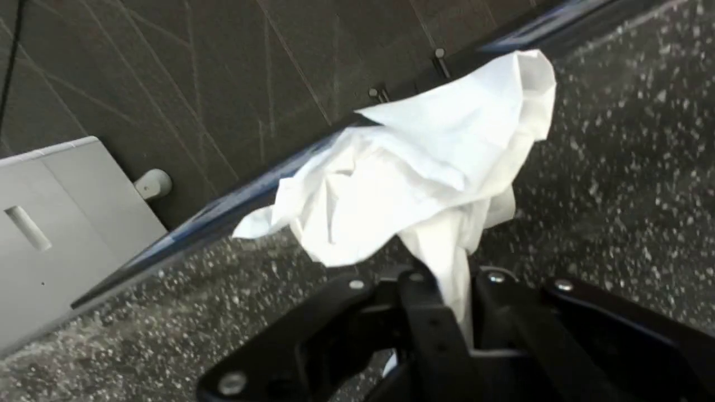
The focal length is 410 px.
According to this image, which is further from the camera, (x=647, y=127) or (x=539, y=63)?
(x=647, y=127)

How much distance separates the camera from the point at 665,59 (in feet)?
0.533

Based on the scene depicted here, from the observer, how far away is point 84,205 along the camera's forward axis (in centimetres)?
96.1

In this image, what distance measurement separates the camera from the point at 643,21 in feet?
0.522

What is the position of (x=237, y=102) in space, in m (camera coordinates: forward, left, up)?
(1.075, 0.321, 0.265)

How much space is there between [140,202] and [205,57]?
1.426 feet

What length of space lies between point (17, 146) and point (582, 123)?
4.869ft

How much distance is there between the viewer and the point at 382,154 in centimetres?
14.1

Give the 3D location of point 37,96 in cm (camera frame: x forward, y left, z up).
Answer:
(112.7, 88.4, 29.5)

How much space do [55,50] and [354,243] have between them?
130.0 cm

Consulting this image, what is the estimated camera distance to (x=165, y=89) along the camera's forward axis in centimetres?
108.4

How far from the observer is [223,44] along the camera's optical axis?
103.0 cm

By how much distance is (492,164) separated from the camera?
0.430 feet

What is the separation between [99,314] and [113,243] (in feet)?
2.821

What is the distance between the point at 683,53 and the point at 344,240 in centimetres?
15.2

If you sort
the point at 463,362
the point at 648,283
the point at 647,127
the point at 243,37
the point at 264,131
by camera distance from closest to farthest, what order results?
the point at 463,362 < the point at 647,127 < the point at 648,283 < the point at 243,37 < the point at 264,131

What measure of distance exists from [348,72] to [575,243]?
0.900 metres

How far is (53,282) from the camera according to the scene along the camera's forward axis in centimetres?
81.2

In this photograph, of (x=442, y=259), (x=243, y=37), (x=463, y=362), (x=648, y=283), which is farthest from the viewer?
(x=243, y=37)

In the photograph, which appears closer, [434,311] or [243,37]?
[434,311]

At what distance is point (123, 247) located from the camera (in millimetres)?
998

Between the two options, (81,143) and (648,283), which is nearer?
(648,283)

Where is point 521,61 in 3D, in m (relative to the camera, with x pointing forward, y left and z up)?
(0.138, -0.055, 0.048)
